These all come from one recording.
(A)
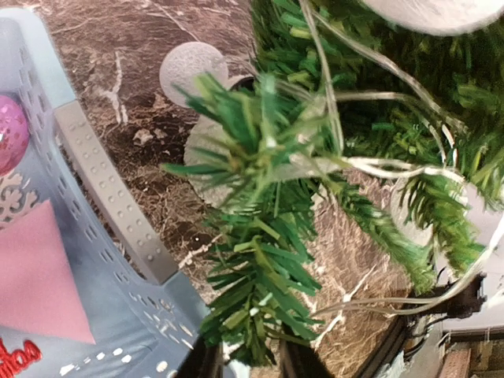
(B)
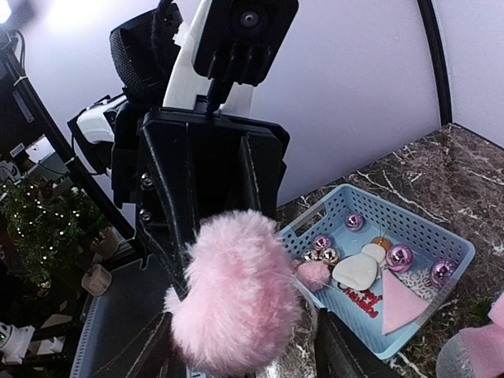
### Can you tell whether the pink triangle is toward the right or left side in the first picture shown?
left

